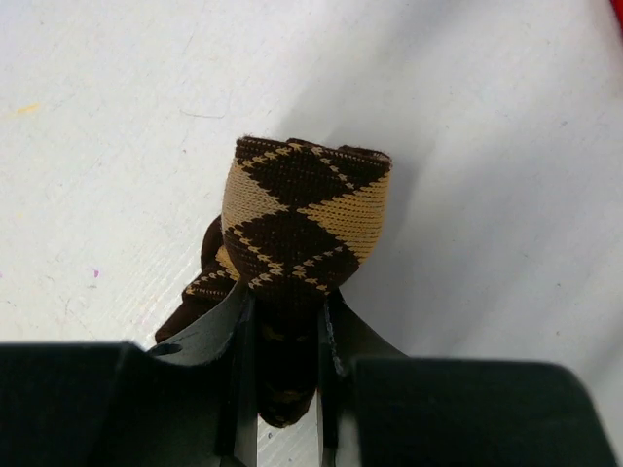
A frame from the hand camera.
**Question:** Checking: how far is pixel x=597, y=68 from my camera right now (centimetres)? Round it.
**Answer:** 15 cm

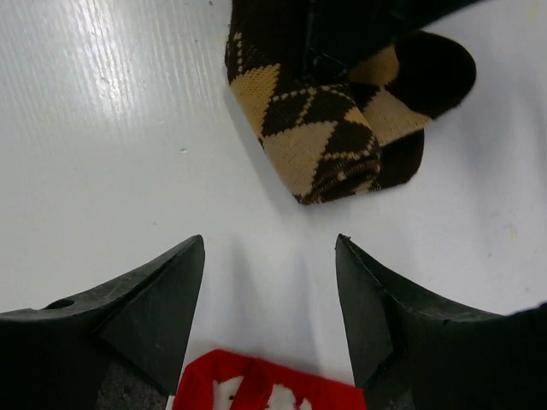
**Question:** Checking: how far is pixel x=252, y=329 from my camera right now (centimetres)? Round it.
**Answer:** 21 cm

